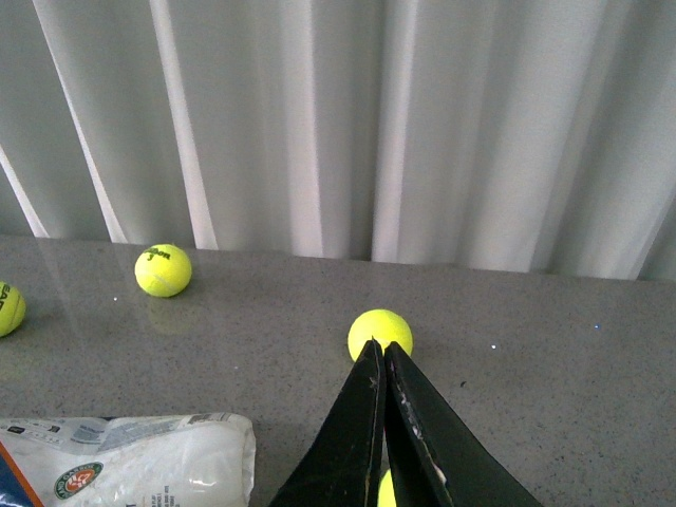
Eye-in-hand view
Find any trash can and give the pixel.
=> Not in the image
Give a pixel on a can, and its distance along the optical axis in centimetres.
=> Not in the image
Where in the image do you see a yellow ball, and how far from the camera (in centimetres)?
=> (380,327), 41.8 centimeters
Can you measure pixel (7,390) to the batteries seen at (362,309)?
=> Batteries not found
